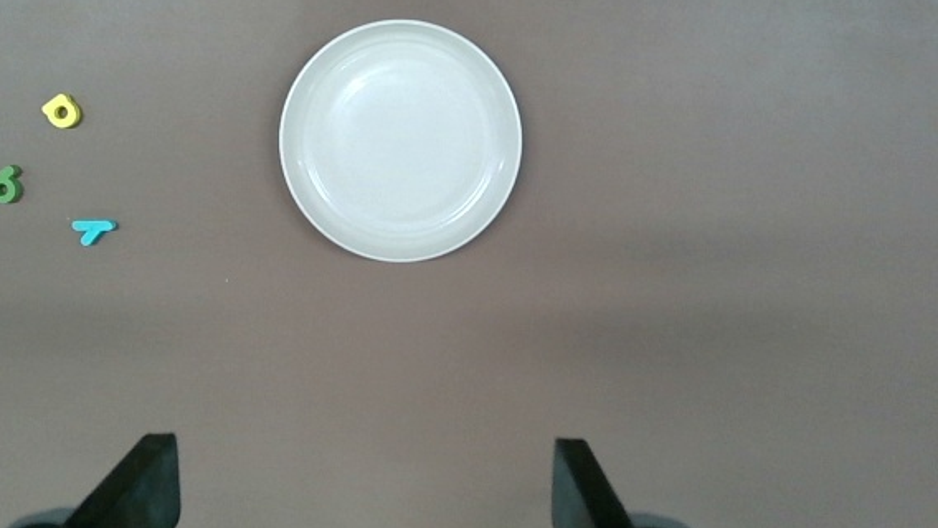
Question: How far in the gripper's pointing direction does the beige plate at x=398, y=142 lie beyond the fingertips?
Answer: 0.391 metres

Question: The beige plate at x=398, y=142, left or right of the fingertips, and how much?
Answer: right: 0.002 metres

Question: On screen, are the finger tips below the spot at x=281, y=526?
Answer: no

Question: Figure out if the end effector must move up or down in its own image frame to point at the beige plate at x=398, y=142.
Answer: up

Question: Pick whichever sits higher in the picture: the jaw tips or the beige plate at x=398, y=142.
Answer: the beige plate at x=398, y=142

